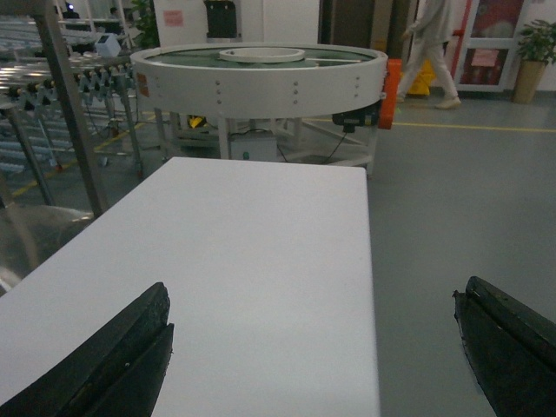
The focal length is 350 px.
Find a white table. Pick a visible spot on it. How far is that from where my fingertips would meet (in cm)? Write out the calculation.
Where the fingertips would meet: at (316, 296), depth ≈ 10.0 cm
White table: at (261, 261), depth ≈ 53.0 cm
Ahead = object depth − fingertip depth = 53.0 − 10.0 = 43.0 cm
Right of the fingertips ≈ -4.5 cm
Down from the fingertips ≈ 4.5 cm
Total distance = √(ahead² + right² + down²) = √(43.0² + (-4.5)² + 4.5²) = 43.5 cm
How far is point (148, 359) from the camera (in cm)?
8.7
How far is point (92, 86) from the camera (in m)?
2.034
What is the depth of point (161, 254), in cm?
54.7
